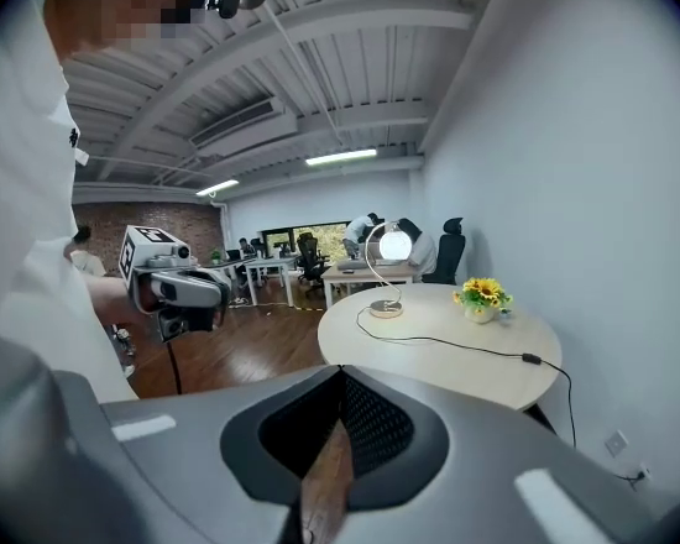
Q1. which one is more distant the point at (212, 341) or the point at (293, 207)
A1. the point at (293, 207)

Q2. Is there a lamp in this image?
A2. yes

